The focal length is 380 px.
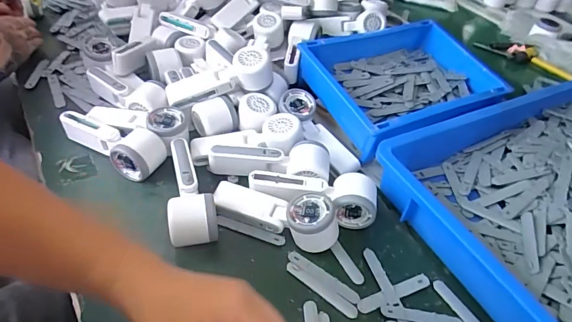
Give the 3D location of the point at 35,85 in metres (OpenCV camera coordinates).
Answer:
(-0.438, -0.133, 0.668)

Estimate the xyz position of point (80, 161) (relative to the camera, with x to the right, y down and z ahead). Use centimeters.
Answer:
(-29.4, 0.0, 54.6)

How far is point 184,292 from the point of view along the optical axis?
0.307 metres

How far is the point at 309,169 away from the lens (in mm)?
516

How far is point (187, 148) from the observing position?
21.90 inches

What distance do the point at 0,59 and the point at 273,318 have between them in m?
0.645

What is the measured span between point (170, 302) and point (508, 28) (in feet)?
3.293

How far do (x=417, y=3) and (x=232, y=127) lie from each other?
2.377 feet

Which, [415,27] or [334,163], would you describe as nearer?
[334,163]

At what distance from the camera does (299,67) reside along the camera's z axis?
64.8cm

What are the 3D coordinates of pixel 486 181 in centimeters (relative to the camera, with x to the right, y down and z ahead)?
(29.2, 3.0, 55.5)

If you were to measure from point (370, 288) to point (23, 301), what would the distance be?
429 mm

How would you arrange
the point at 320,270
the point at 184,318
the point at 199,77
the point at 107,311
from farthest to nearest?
the point at 199,77
the point at 320,270
the point at 107,311
the point at 184,318

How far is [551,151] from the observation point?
58.0cm

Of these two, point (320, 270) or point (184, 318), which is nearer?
point (184, 318)

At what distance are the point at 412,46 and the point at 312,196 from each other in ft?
1.418

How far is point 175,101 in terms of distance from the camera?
1.916 ft

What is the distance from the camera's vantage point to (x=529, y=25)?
977mm

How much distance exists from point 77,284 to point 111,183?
24.4 centimetres

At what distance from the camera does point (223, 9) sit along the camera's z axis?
73.6cm

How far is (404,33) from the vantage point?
0.704m

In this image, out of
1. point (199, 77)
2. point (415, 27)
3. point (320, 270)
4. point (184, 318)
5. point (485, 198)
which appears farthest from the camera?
point (415, 27)
